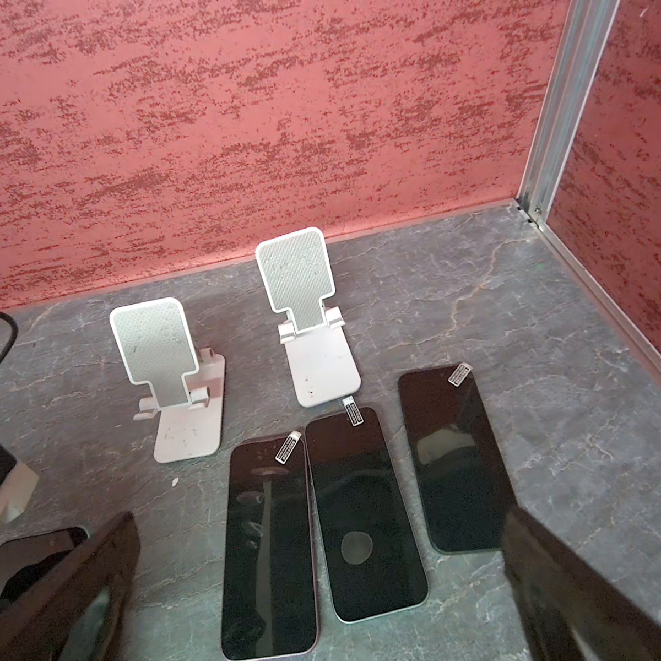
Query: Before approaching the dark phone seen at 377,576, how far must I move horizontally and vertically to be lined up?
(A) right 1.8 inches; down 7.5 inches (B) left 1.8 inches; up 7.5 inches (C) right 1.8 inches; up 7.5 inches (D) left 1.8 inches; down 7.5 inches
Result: A
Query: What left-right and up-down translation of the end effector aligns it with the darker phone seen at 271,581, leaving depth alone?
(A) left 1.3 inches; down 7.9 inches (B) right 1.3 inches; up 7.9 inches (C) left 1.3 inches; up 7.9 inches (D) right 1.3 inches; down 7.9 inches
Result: A
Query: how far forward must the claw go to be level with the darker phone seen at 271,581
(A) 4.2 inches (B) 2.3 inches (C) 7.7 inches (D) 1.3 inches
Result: A
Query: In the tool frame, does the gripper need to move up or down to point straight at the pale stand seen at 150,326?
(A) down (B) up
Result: A
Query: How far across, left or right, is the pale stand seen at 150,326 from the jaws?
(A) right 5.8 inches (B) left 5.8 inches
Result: B
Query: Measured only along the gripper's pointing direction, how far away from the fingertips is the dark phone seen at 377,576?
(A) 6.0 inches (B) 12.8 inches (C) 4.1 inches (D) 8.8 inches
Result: C
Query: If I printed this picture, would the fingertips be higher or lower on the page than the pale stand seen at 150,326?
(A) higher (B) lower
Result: B
